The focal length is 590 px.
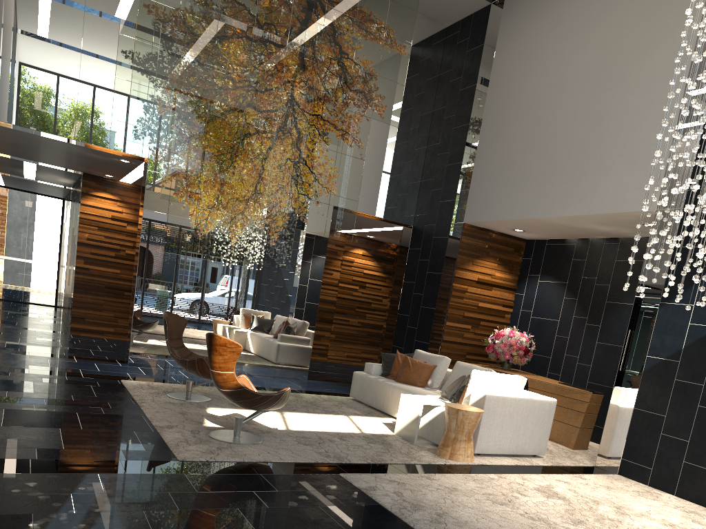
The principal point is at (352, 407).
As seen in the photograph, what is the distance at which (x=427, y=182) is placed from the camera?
9807mm

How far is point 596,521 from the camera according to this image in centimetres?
459

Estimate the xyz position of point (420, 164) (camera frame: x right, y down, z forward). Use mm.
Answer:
(1120, -4040, 9907)

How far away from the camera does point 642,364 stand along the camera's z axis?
6239mm

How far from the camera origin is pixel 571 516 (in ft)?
15.1

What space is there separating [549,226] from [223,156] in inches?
175

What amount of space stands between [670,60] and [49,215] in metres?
14.6

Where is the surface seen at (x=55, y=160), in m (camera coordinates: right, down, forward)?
(-4.69, -3.89, 9.36)

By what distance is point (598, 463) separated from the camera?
664 centimetres

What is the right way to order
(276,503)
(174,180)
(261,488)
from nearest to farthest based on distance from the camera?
(276,503) → (261,488) → (174,180)

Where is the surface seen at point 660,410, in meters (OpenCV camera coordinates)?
(3.12, 0.04, 6.03)

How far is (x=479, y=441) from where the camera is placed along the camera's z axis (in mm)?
6107

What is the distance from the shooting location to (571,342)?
28.4 ft

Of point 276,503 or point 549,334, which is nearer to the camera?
point 276,503

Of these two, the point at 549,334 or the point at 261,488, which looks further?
the point at 549,334

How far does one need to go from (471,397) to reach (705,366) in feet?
7.23

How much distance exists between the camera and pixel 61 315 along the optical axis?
13.3 m

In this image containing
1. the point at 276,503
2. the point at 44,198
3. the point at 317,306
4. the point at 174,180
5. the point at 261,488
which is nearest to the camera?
the point at 276,503

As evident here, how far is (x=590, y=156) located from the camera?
22.9ft

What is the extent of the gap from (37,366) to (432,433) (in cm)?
481

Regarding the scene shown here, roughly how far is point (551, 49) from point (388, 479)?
20.6 feet

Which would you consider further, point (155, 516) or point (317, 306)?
point (317, 306)

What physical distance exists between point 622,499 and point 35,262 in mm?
15443
